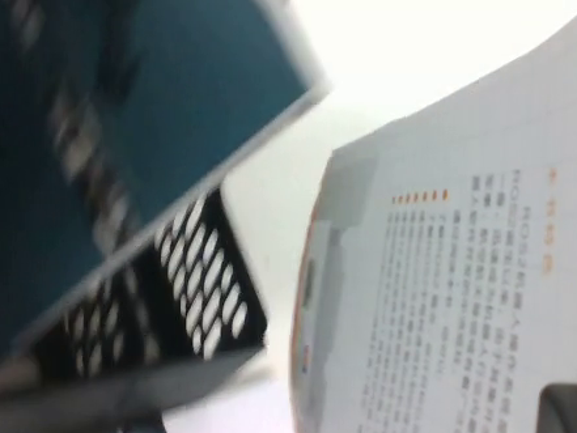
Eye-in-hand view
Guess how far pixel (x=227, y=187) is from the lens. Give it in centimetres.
66.6cm.
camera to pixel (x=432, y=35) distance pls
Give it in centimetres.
73.7cm.
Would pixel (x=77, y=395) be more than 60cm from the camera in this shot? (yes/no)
No.
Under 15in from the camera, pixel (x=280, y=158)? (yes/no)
No.
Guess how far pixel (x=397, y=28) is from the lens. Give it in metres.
0.707m.
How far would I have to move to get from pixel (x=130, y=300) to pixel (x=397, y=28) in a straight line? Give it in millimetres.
354mm.
